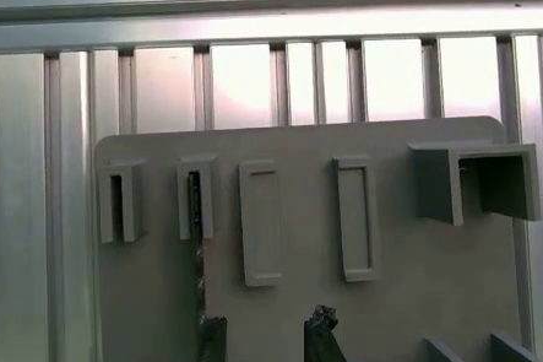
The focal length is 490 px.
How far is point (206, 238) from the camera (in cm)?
24.2
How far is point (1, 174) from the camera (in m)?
0.250
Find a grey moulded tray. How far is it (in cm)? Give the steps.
Pixel: (372, 221)
Edge pixels: (98, 285), (515, 264)
Apparent size = sqrt((515 - 98)^2 + (285 - 264)^2) = 418 px
True size ≈ 20.9 cm
Distance from the camera = focal length * true size / apparent size = 490 * 20.9 / 418 = 24.5 cm
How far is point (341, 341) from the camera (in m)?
0.239
